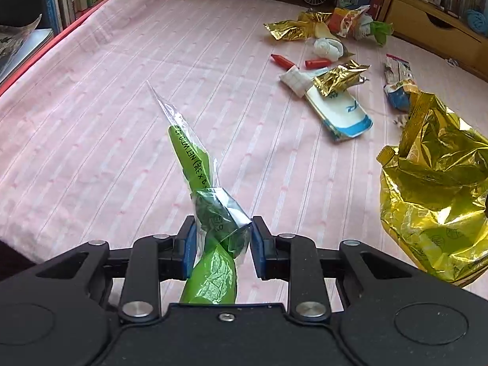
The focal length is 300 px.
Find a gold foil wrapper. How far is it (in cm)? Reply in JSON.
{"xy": [343, 76], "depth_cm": 34.2}
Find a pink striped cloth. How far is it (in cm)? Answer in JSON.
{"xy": [70, 160], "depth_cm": 28.1}
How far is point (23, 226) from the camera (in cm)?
23.3
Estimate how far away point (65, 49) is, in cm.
34.0
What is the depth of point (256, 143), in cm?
31.0
